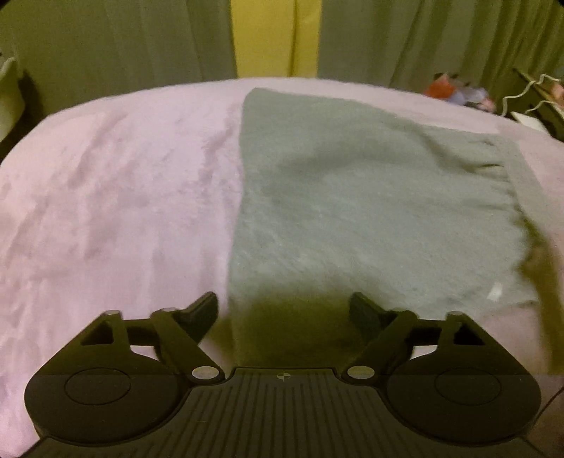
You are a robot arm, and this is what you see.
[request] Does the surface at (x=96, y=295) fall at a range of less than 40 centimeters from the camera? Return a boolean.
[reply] True
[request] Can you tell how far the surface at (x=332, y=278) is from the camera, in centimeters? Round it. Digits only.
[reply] 18
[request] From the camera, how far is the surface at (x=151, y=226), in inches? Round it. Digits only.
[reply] 9
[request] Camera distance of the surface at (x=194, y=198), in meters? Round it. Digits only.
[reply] 0.25
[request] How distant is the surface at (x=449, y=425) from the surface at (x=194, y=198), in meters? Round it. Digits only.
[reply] 0.26
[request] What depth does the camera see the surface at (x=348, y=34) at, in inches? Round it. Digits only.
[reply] 32
